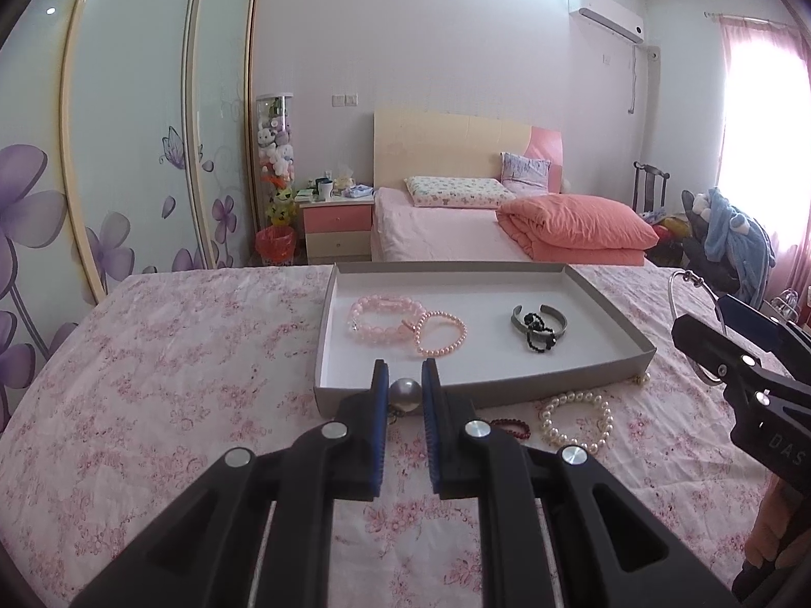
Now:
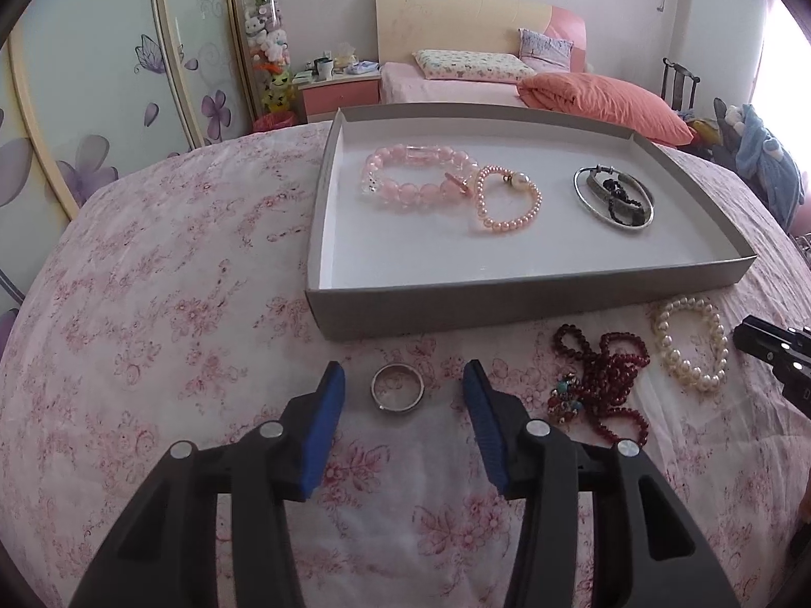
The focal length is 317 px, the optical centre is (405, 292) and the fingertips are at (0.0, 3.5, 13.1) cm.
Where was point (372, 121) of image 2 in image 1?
[358, 273]
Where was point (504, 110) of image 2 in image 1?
[452, 266]
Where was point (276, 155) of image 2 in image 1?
[287, 291]
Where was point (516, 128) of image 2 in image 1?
[466, 278]
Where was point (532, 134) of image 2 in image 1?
[478, 281]
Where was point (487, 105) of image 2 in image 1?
[439, 264]
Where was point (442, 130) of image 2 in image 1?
[408, 281]
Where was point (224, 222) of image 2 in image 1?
[253, 337]
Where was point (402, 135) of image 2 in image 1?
[379, 285]
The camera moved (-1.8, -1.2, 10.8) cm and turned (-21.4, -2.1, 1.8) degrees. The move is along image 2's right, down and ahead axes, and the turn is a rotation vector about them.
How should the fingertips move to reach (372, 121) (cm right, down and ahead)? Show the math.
Match in image 1: (358, 273)
Lens distortion: too large to triangulate
Depth by eye ~ 24.6 cm
Right of the camera ~ -2.9 cm
Down from the camera ~ -14.9 cm
Offset = (right, down, depth) - fingertips = (-2.9, -14.9, 24.6) - (0.0, 3.5, 13.1) = (-2.9, -18.4, 11.5) cm
Between the fingers? no
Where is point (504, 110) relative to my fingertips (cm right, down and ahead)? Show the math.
Match in image 1: (452, 266)
Lens distortion: too large to triangulate
Depth by eye ~ 24.8 cm
Right of the camera ~ 9.2 cm
Down from the camera ~ -16.8 cm
Offset = (right, down, depth) - fingertips = (9.2, -16.8, 24.8) - (0.0, 3.5, 13.1) = (9.2, -20.3, 11.7) cm
Between the fingers? no
